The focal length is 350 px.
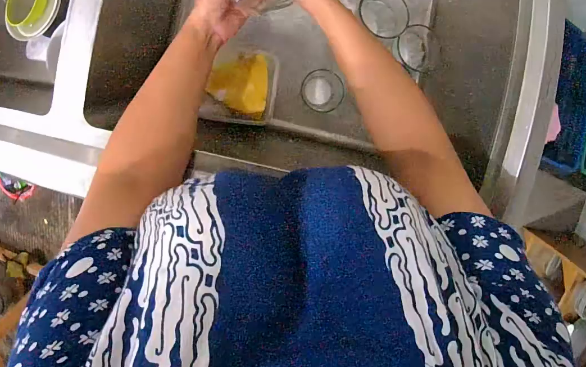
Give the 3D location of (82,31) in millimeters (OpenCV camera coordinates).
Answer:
(-240, -177, 317)

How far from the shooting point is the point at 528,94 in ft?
1.168

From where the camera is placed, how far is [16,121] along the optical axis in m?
0.334

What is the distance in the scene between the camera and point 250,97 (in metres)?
0.548

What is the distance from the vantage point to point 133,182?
0.289 m

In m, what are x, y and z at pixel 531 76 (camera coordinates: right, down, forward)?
(0.310, -0.129, 0.350)

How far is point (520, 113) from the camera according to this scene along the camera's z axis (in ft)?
1.201

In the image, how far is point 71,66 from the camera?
1.076ft

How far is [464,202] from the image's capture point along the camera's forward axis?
0.273 metres

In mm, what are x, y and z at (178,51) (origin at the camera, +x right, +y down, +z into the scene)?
(-124, -147, 350)

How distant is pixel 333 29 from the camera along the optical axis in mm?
354

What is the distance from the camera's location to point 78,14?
311 millimetres
